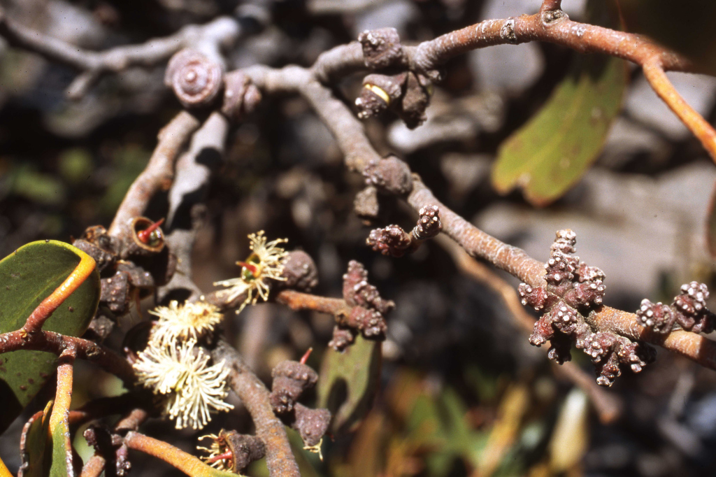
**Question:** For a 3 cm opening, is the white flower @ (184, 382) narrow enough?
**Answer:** yes

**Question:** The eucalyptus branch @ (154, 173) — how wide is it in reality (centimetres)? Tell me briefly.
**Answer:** That'd be about 0.5 cm.

